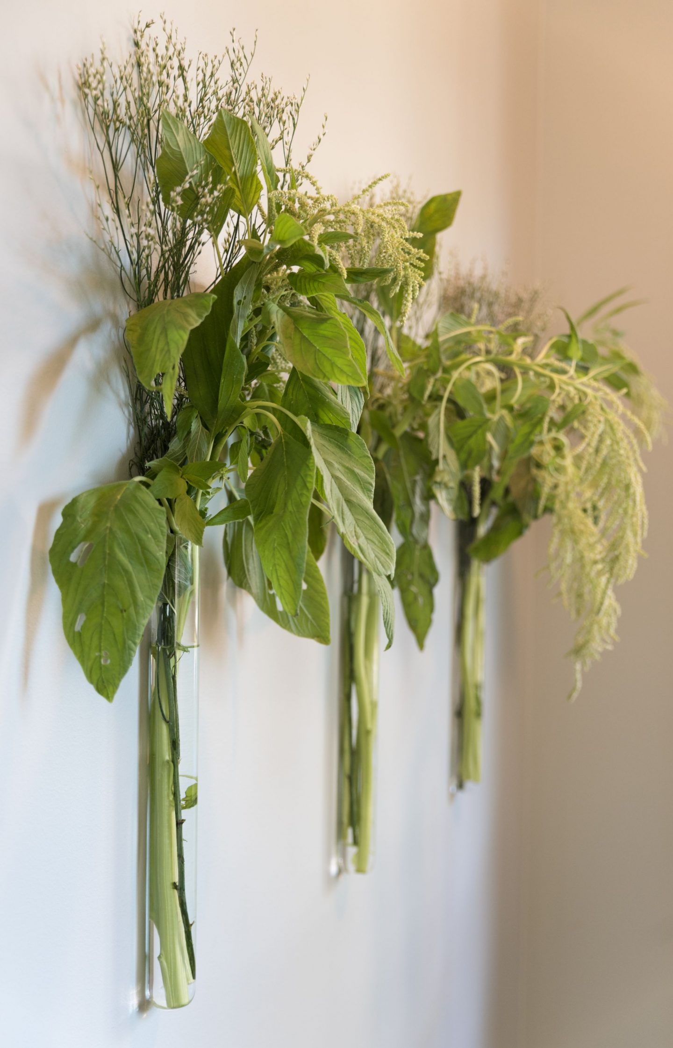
Tell me how far it is between the broad green leaf @ column 108, row 575 and the clear glass tube @ column 172, row 780. Answer in metres.
~0.151 m
Estimate the true distance between pixel column 349, row 221 and the green foliage bouquet @ column 219, row 396. Answer in metres.
~0.119 m
If you stretched a string from pixel column 18, row 698 straight to pixel column 162, row 707, how long would it be? Answer in metres.
~0.090 m
